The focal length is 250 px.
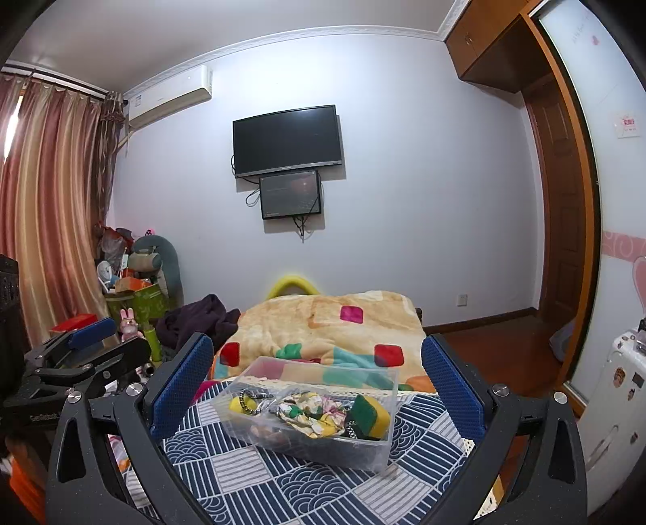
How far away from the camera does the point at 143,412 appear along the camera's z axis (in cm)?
6.4

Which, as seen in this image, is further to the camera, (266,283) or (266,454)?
(266,283)

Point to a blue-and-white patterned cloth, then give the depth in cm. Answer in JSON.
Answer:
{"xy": [283, 481], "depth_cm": 23.2}

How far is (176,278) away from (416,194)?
5.920 ft

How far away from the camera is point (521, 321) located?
1581mm

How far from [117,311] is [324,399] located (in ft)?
5.89

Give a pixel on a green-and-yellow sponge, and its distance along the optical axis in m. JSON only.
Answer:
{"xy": [370, 416], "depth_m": 0.268}

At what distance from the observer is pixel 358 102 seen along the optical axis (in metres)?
1.44

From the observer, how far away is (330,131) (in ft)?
4.72

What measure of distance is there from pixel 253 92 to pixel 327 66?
0.58 meters

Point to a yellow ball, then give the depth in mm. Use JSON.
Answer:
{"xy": [238, 405], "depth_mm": 316}

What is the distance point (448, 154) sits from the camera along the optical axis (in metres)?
1.46

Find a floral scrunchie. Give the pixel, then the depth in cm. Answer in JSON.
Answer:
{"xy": [311, 414], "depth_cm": 27.5}

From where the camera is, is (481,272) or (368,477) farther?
(481,272)

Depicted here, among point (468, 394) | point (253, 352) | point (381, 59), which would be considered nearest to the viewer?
point (468, 394)

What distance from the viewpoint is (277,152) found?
1.49m

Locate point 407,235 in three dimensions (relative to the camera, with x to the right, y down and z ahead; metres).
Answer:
(0.616, -0.224, 1.598)

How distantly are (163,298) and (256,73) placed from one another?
6.032 ft

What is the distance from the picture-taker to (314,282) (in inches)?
67.28

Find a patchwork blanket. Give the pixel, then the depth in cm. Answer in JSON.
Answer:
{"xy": [335, 323], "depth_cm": 82.9}

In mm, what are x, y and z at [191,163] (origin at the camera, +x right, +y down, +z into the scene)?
(-935, -789, 1600)

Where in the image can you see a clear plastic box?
[376, 452]

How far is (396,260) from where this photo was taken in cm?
163.8
